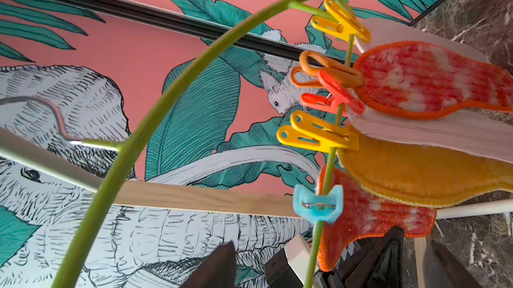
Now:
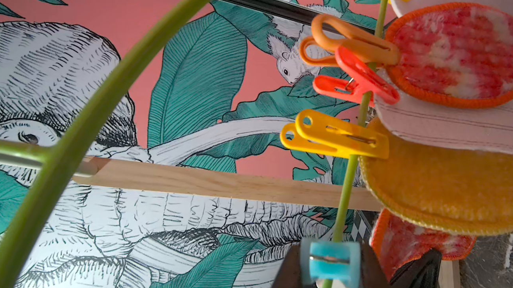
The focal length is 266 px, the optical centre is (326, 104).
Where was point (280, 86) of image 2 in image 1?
[271, 117]
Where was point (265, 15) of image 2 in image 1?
[257, 53]
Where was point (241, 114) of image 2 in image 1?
[235, 144]
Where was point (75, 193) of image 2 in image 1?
[72, 226]
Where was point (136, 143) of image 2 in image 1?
[134, 175]
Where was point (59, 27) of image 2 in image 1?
[66, 69]
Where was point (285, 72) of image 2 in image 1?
[276, 103]
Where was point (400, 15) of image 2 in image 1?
[363, 51]
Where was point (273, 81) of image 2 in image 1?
[265, 112]
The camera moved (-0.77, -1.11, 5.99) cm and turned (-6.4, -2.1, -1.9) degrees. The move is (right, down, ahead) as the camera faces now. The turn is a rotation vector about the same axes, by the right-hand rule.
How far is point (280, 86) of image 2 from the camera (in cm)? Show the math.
Same point in image 1: (271, 117)
Lens distortion: small
Without the rotation = (271, 117) rotated by (6.4, 2.1, 1.9) degrees = (281, 86)
Shift in x = 281 − 280 = 1 px, too small to triangulate
Depth ≈ 71.5 cm
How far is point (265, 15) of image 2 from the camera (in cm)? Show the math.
Same point in image 1: (257, 53)
Lens distortion: small, but non-square pixels can throw off triangulation
Depth ≈ 72.1 cm
